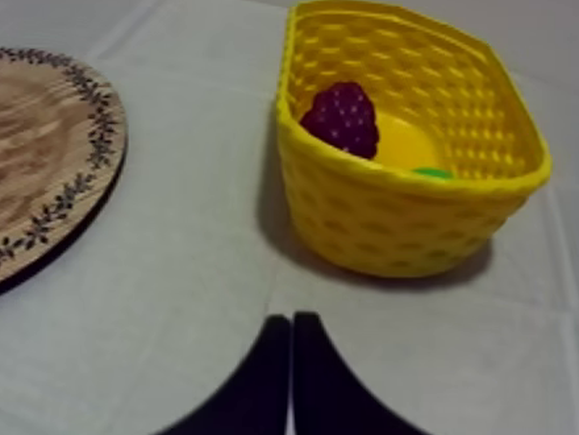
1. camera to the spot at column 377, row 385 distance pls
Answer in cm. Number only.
28.1
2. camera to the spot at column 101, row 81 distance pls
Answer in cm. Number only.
41.5
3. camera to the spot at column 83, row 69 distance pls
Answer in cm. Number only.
42.3
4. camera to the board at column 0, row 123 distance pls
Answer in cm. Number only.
37.4
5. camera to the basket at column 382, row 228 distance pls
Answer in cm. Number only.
28.6
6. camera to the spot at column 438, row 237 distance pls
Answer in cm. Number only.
28.9
